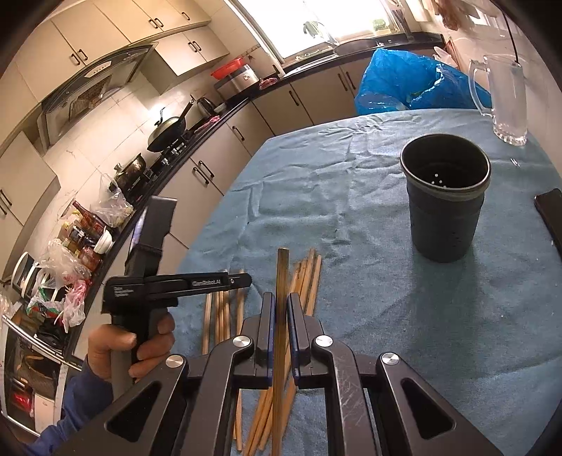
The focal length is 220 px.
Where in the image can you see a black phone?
[551, 214]

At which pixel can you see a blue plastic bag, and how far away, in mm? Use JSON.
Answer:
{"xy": [411, 81], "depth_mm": 442}

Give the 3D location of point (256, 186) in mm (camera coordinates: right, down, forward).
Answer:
(-42, -118, 440)

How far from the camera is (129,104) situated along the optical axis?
3.586ft

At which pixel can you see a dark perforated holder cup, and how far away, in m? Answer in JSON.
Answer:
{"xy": [444, 196], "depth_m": 0.113}

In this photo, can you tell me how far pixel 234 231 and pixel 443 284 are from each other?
0.329 m

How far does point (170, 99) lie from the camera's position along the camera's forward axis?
4.512 ft

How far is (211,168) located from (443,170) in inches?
47.46

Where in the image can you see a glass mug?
(502, 102)

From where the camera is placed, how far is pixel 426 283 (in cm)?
16.9

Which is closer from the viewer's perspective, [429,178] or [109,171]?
[429,178]

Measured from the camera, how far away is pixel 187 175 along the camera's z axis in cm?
103.9

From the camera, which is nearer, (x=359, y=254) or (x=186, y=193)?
(x=359, y=254)

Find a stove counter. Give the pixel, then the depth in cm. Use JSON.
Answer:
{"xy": [153, 182], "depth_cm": 99.0}

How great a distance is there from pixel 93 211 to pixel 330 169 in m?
1.086

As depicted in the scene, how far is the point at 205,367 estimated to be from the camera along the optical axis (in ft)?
0.207

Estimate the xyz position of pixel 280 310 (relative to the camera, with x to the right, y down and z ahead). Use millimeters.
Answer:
(2, 38, 117)

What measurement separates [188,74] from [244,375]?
2.039 m

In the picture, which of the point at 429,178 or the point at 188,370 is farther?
the point at 429,178

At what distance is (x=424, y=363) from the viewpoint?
0.128 metres

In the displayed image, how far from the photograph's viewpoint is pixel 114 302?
135 millimetres

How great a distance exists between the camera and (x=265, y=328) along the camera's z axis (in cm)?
8.9
